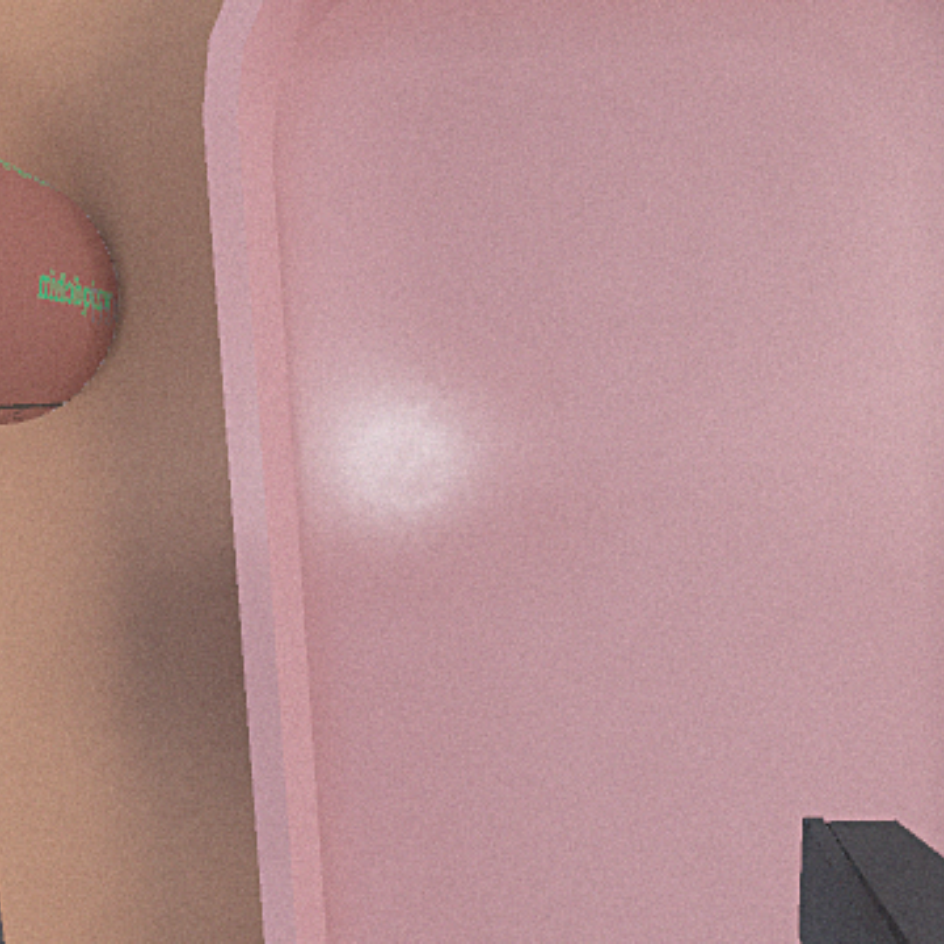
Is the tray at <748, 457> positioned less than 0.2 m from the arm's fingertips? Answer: Yep.
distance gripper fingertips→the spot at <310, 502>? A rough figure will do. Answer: 0.13 m.
